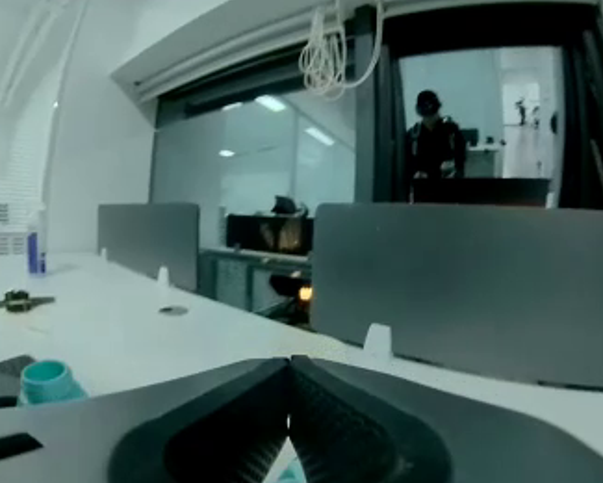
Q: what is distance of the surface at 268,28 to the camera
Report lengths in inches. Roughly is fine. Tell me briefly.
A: The surface at 268,28 sits about 35 inches away.
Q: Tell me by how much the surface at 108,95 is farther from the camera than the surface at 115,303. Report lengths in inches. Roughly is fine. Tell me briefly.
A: About 27 inches.
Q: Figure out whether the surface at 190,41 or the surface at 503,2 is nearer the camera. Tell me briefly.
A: The surface at 503,2 is closer to the camera.
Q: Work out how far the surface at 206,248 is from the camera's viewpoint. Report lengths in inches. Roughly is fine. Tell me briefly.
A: Roughly 62 inches.
